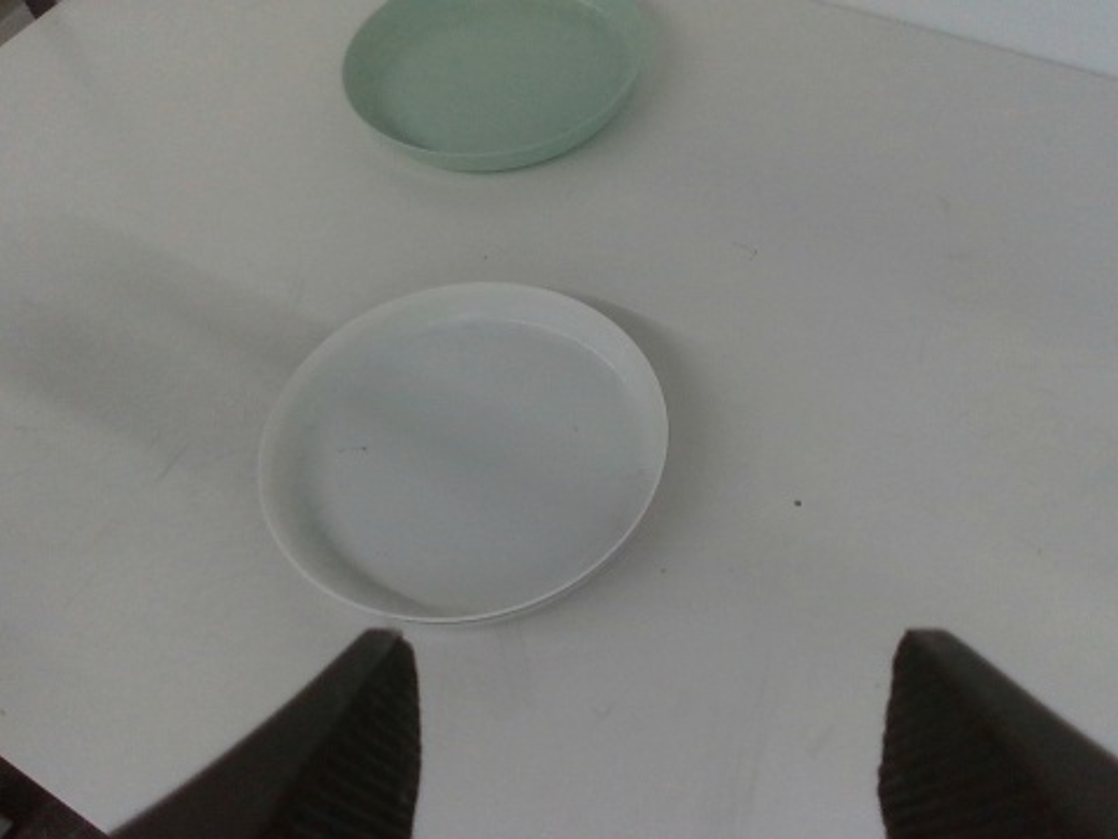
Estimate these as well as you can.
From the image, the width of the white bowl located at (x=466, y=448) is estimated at 0.186 m.
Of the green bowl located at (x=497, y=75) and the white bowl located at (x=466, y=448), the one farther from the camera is the green bowl.
